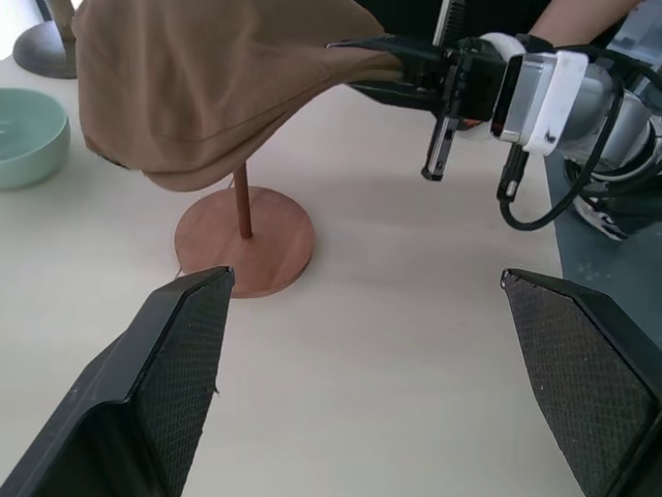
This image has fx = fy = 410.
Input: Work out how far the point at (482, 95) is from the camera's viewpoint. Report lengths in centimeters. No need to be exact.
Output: 26 centimeters from the camera.
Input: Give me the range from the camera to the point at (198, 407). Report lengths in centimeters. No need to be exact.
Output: The camera is 8 centimeters from the point at (198, 407).
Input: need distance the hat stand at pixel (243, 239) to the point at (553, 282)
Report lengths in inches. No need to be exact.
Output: ~14 inches
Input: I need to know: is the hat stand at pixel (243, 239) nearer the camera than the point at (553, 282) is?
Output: no
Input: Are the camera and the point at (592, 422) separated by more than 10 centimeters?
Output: no
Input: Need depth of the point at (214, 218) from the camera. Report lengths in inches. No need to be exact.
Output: The camera is 17 inches from the point at (214, 218).
